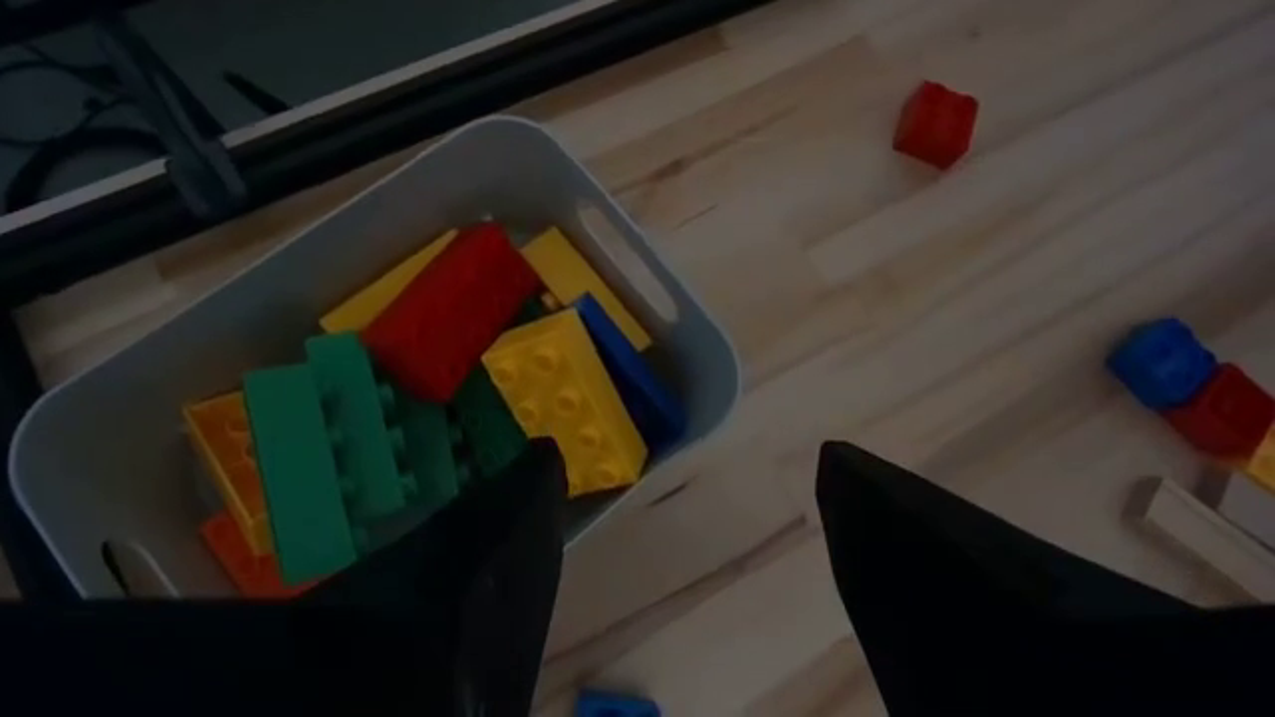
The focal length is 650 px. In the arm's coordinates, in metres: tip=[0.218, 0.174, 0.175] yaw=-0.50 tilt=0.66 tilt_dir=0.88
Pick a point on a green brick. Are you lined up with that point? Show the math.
Green brick: pixel (281, 397)
Spot straight below the gripper: (607, 529)
Gap right in the picture ≈ -0.108 m
Gap up in the picture ≈ 0.035 m
Picture right, in the arm's axes = (cos(yaw), sin(yaw)) = (cos(-0.50), sin(-0.50)) = (0.878, -0.479)
Picture up, in the arm's axes = (-sin(yaw), cos(yaw)) = (0.479, 0.878)
Move = gap right · picture right + gap up · picture up = -0.108 · (0.878, -0.479) + 0.035 · (0.479, 0.878) = (-0.078, 0.082) m
New position = tip + move = (0.218, 0.174) + (-0.078, 0.082) = (0.140, 0.256) m
Distance to move = √((-0.078)² + 0.082²) = 0.113 m
Lined up (within 0.02 m)? 0.113 ≥ 0.02, so no
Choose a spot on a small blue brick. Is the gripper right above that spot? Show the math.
Small blue brick: pixel (1162, 361)
Spot straight below the gripper: (607, 529)
Gap right in the picture ≈ 0.266 m
Gap up in the picture ≈ 0.077 m
Picture right, in the arm's axes = (cos(yaw), sin(yaw)) = (cos(-0.50), sin(-0.50)) = (0.878, -0.479)
Picture up, in the arm's axes = (-sin(yaw), cos(yaw)) = (0.479, 0.878)
Move = gap right · picture right + gap up · picture up = 0.266 · (0.878, -0.479) + 0.077 · (0.479, 0.878) = (0.270, -0.060) m
New position = tip + move = (0.218, 0.174) + (0.270, -0.060) = (0.488, 0.114) m
Distance to move = √(0.270² + (-0.060)²) = 0.277 m
Lined up (within 0.02 m)? 0.277 ≥ 0.02, so no
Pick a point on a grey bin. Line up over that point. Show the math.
Grey bin: pixel (104, 465)
Spot straight below the gripper: (607, 529)
Gap right in the picture ≈ -0.174 m
Gap up in the picture ≈ 0.018 m
Picture right, in the arm's axes = (cos(yaw), sin(yaw)) = (cos(-0.50), sin(-0.50)) = (0.878, -0.479)
Picture up, in the arm's axes = (-sin(yaw), cos(yaw)) = (0.479, 0.878)
Move = gap right · picture right + gap up · picture up = -0.174 · (0.878, -0.479) + 0.018 · (0.479, 0.878) = (-0.144, 0.099) m
New position = tip + move = (0.218, 0.174) + (-0.144, 0.099) = (0.074, 0.273) m
Distance to move = √((-0.144)² + 0.099²) = 0.175 m
Lined up before moving (within 0.02 m)? 0.175 ≥ 0.02, so no
